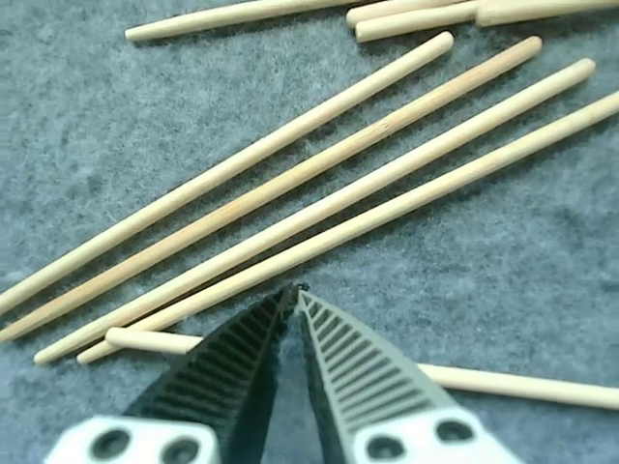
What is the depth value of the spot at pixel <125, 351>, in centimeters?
Roughly 14.1 cm from the viewpoint.
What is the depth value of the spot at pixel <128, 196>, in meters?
It's roughly 0.145 m from the lens.
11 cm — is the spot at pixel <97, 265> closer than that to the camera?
no
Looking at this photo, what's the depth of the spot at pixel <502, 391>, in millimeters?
Maybe 126 mm.
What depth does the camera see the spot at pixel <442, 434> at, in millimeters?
Estimated at 75 mm.
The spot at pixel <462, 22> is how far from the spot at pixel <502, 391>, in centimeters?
The distance is about 11.2 cm.
